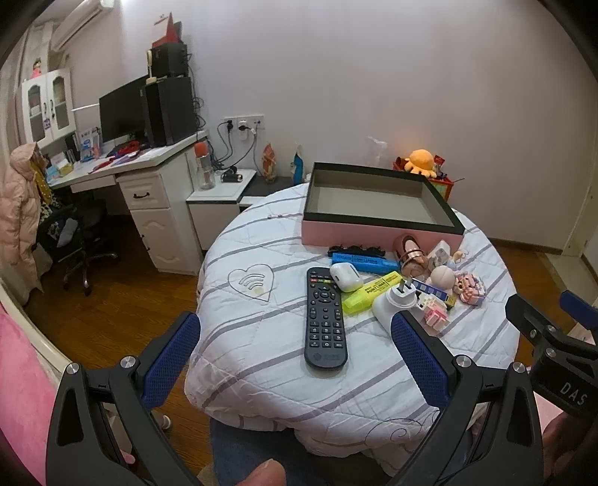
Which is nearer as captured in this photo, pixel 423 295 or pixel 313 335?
pixel 313 335

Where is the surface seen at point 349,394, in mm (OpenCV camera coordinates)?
(55, 147, 189)

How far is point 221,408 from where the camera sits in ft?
0.787

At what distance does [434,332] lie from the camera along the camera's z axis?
0.768ft

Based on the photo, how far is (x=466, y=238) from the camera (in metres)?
0.377

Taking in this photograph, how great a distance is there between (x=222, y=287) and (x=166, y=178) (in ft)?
2.865

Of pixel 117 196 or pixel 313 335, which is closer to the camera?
pixel 313 335

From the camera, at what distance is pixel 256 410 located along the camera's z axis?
0.697 feet

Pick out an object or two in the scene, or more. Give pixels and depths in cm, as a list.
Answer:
- remote (325,318): 25.0 cm
- yellow highlighter (370,292): 27.9 cm
- white earbud case (346,277): 28.5 cm

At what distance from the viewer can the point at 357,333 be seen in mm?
245

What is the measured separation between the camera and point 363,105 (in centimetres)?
104.9

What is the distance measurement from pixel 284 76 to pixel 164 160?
0.764 meters

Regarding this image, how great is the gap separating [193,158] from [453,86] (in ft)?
5.063

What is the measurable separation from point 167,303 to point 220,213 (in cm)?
59.1

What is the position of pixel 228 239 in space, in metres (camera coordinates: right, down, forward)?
(-0.112, -0.012, 0.385)

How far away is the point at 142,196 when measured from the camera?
93.4cm

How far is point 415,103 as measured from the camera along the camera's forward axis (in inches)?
38.40

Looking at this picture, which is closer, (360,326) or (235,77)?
(360,326)
